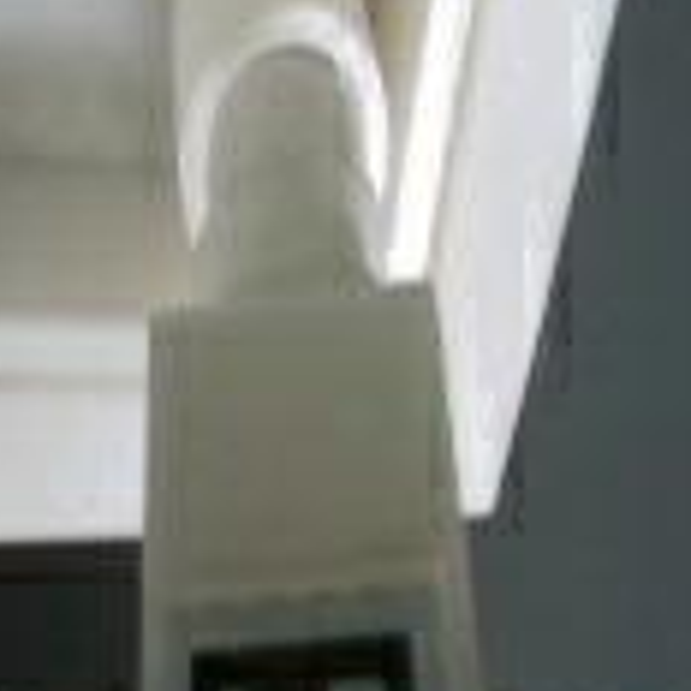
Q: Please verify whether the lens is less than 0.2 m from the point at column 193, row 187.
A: Yes
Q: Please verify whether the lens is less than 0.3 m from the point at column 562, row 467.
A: Yes
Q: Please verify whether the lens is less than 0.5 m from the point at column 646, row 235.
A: Yes
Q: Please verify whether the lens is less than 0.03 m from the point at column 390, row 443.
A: No
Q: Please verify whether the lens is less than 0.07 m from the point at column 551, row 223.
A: No
